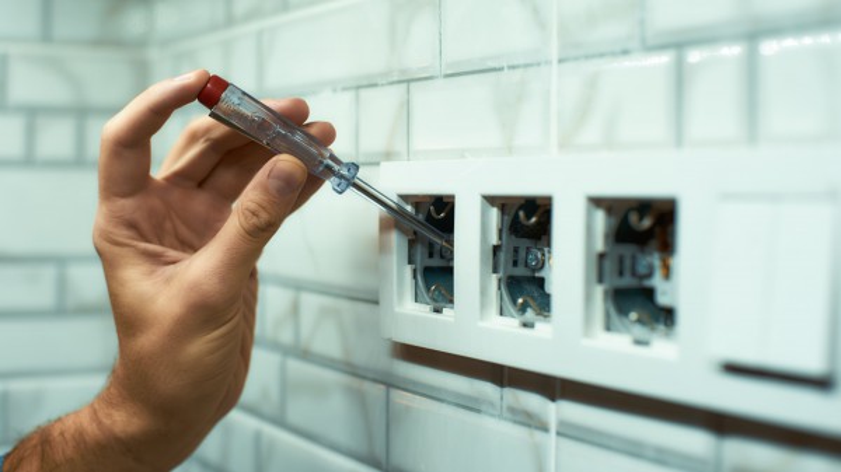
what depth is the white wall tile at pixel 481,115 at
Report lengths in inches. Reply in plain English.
Close to 22.6 in.
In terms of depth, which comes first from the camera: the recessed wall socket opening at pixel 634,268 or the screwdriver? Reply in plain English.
The recessed wall socket opening, I think.
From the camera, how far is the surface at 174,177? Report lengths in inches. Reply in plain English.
Looks like 27.1 in.
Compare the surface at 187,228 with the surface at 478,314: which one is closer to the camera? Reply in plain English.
It looks like the surface at 478,314 is nearer.
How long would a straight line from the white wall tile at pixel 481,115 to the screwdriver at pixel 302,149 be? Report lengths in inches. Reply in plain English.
Somewhere around 3.2 in.
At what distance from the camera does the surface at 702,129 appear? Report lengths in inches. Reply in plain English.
18.9 in or so.
